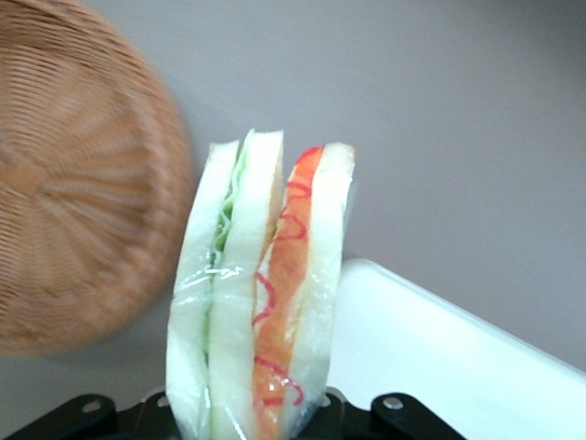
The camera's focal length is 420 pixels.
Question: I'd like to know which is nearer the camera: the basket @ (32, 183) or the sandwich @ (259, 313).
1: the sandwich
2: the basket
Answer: 1

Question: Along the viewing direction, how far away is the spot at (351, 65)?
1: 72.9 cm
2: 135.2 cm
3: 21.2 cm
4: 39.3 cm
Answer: 4

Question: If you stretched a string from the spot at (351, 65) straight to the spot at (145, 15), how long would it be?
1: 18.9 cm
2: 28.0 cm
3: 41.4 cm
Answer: 1

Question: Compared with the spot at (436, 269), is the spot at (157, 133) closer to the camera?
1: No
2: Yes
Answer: 2

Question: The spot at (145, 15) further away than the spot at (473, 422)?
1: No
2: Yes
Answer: 1

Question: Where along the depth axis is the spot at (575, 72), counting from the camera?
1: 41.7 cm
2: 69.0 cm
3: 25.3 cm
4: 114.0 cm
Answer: 1

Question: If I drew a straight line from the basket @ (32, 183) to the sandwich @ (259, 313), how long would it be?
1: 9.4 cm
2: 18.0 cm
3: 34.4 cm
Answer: 3

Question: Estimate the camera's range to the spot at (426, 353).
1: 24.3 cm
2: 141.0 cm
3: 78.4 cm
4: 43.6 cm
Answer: 4

